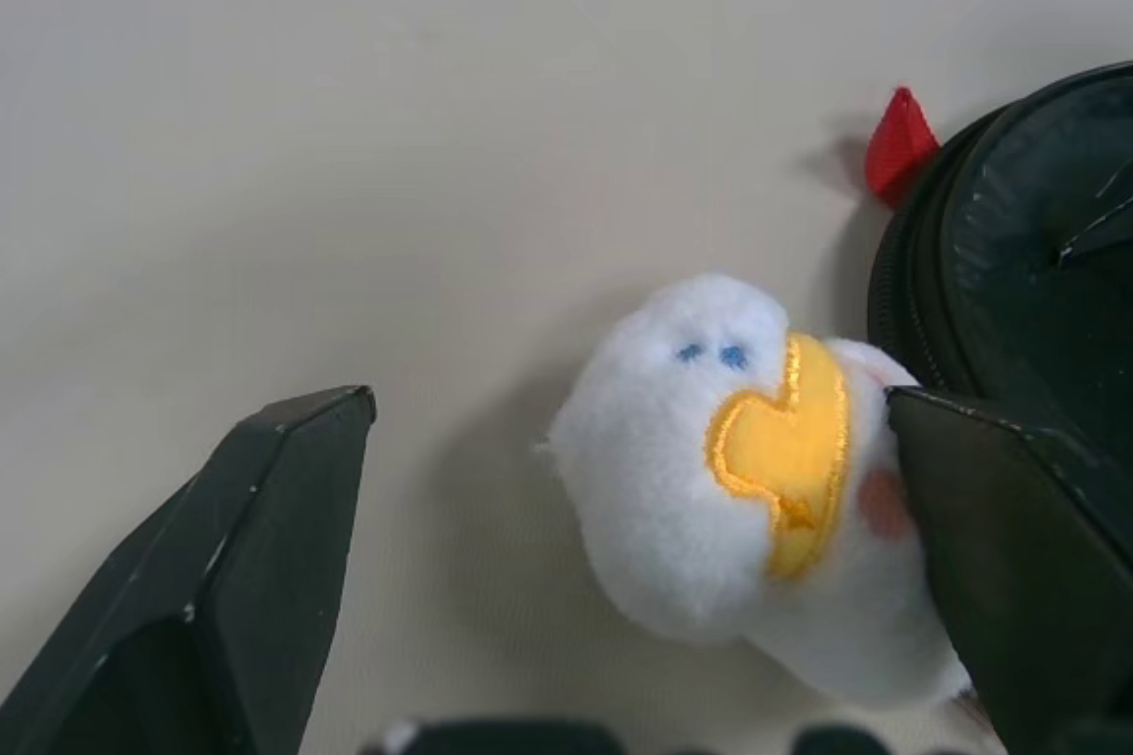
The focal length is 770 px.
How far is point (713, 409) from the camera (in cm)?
10.0
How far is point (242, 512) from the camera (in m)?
0.065
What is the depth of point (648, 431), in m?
0.101
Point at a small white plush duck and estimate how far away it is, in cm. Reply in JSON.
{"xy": [754, 480], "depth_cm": 9.6}
